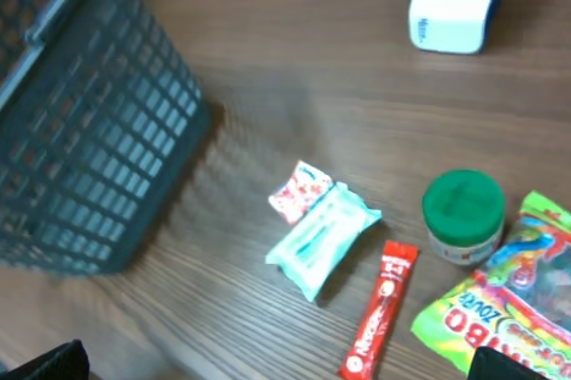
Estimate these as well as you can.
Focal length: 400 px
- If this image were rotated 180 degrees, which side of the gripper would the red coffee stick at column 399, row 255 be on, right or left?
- Left.
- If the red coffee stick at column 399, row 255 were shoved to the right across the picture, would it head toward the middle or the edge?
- The edge.
